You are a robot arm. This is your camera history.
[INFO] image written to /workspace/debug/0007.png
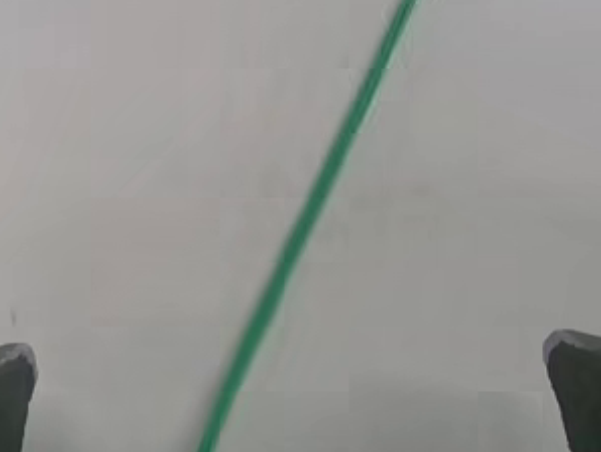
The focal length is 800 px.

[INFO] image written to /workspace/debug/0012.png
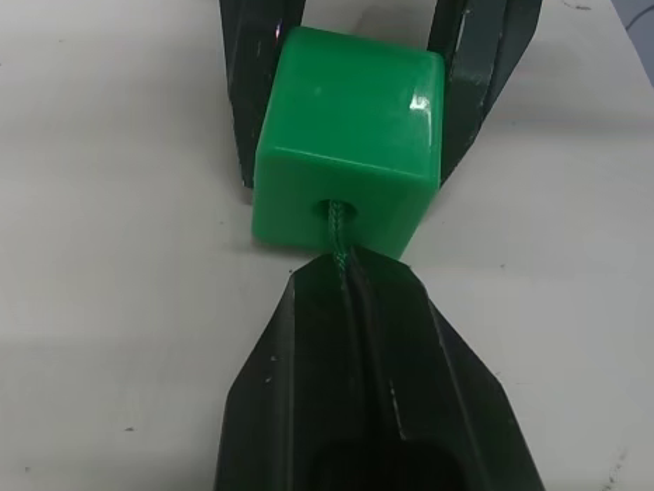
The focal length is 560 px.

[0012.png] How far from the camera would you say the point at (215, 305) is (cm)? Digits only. 9.8
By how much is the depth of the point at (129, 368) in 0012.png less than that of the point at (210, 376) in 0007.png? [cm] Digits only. 3.4
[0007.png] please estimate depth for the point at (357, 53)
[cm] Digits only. 15.4
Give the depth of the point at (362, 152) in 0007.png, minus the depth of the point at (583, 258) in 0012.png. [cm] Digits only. 3.3
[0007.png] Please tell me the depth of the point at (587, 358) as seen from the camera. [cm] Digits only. 9.3
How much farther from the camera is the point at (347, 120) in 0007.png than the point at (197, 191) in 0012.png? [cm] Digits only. 3.8
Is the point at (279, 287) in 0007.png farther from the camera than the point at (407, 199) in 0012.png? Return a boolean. true
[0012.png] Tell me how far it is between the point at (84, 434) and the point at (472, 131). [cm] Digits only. 8.4
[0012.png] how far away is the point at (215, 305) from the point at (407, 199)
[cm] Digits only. 3.8
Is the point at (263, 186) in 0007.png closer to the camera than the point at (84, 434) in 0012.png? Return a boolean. false
